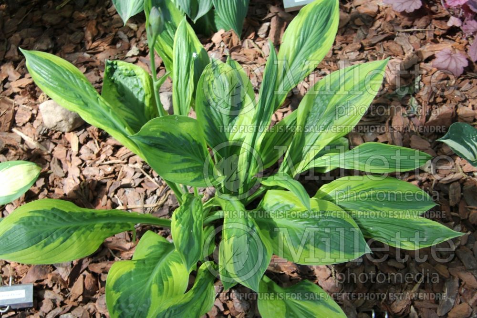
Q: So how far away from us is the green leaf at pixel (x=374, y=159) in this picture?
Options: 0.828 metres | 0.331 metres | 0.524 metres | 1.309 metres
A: 0.828 metres
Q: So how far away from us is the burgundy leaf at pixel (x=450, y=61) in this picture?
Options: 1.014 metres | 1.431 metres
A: 1.014 metres
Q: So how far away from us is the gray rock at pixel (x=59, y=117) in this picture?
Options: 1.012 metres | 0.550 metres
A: 1.012 metres
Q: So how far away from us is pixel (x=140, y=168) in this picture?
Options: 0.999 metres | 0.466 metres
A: 0.999 metres
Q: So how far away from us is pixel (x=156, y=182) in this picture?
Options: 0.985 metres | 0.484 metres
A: 0.985 metres
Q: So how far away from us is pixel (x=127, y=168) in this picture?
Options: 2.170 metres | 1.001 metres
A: 1.001 metres
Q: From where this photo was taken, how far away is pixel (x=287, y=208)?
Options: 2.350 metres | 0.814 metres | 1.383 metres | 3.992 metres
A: 0.814 metres
